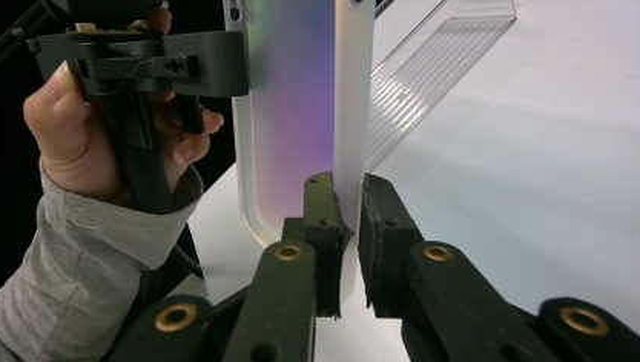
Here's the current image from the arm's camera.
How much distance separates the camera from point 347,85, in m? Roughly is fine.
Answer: I'd say 0.07 meters.
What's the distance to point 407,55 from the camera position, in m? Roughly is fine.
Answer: Estimated at 0.40 meters.
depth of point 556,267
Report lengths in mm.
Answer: The depth is 180 millimeters.
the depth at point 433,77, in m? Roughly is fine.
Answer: I'd estimate 0.35 meters.
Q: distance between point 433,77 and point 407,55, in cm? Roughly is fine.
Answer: 7 centimeters
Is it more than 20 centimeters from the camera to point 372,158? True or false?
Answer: True
